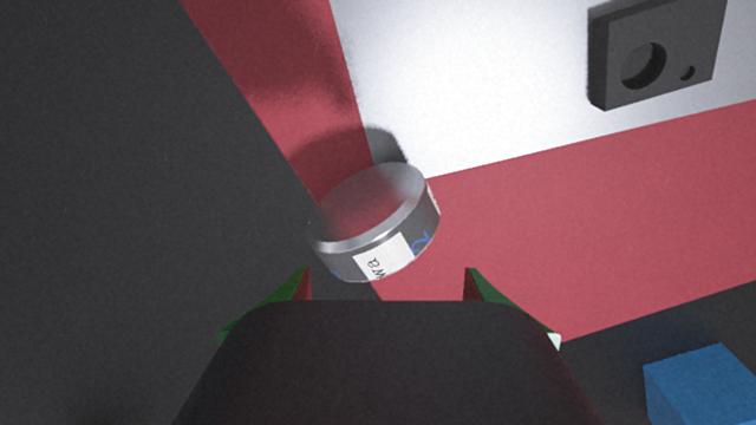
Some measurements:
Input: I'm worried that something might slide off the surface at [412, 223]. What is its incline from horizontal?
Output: 40°.
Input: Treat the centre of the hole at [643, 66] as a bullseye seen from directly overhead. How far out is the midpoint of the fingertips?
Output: 17.8 centimetres.
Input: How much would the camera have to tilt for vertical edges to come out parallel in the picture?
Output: 57°.
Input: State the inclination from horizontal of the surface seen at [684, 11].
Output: 0°.
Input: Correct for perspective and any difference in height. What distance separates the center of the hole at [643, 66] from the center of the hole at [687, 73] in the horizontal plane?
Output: 3.0 centimetres.
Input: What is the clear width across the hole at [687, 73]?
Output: 0.9 centimetres.
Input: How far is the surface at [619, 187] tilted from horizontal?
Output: 0°.
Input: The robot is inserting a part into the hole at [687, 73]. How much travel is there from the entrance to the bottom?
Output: 0.4 centimetres.
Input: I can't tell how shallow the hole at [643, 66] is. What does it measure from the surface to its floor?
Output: 1.1 centimetres.
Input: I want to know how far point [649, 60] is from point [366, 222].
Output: 20.7 centimetres.
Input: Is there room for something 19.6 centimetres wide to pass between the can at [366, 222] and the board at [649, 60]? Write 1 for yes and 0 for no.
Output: 0
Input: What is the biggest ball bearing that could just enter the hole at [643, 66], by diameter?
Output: 2.7 centimetres.
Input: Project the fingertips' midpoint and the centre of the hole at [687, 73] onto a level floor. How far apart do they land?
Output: 20.5 centimetres.
